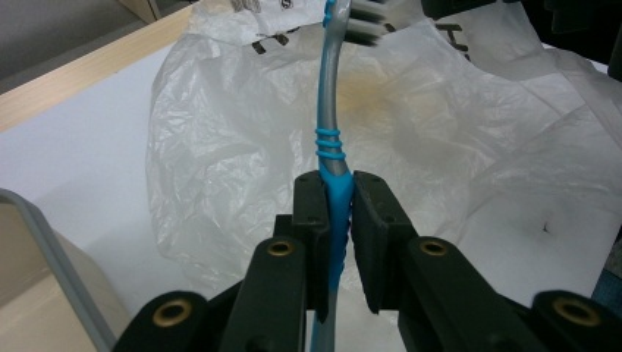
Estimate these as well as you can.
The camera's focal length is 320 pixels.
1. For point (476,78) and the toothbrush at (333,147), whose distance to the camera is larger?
point (476,78)
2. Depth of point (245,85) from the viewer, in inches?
roughly 8.5 in
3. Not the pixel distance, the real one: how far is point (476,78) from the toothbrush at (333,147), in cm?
roughly 33.7 cm
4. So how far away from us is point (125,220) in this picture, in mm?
roughly 272 mm
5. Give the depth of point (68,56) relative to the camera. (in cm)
roughly 147.6 cm
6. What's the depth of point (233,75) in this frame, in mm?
roughly 223 mm
